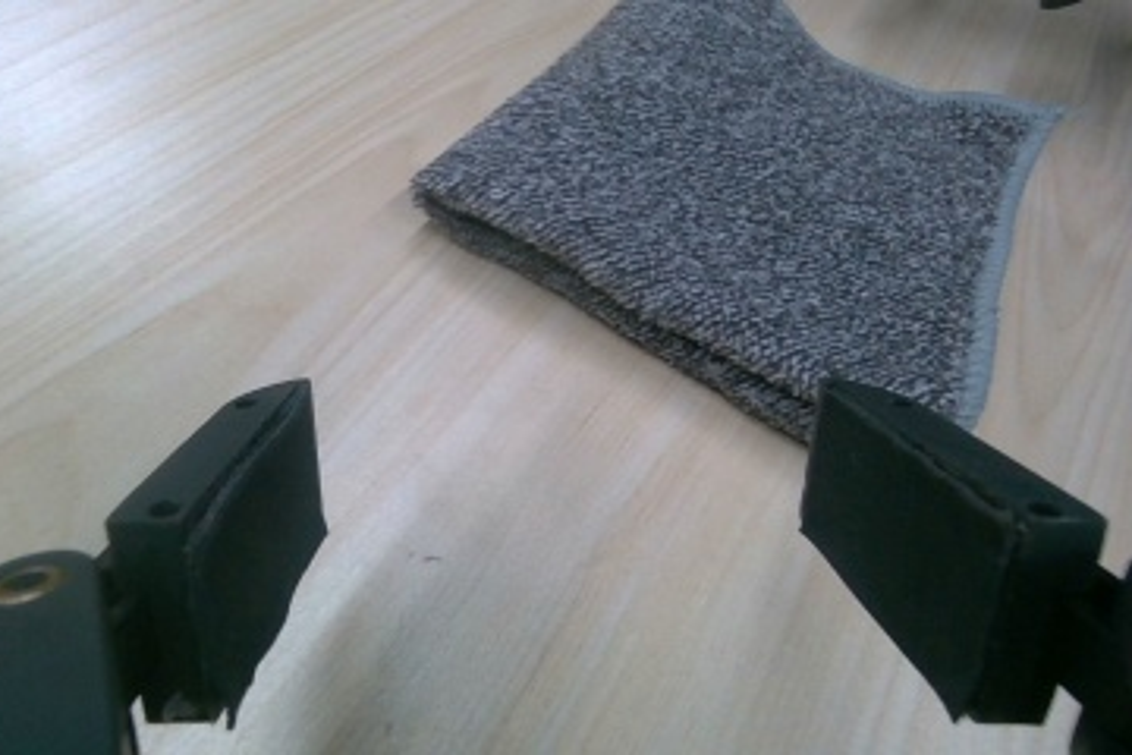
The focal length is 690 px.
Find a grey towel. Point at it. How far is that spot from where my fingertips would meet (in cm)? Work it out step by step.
Where the fingertips would meet: at (552, 423), depth ≈ 11.4 cm
Grey towel: at (756, 196), depth ≈ 18.1 cm
Ahead = object depth - fingertip depth = 18.1 - 11.4 = 6.7 cm
Right of the fingertips ≈ 6.0 cm
Down from the fingertips ≈ -5.6 cm
Straight-line distance = √(ahead² + right² + down²) = √(6.7² + 6.0² + (-5.6)²) = 10.6 cm
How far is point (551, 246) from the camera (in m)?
0.163
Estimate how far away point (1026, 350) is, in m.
0.192
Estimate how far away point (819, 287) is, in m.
0.167
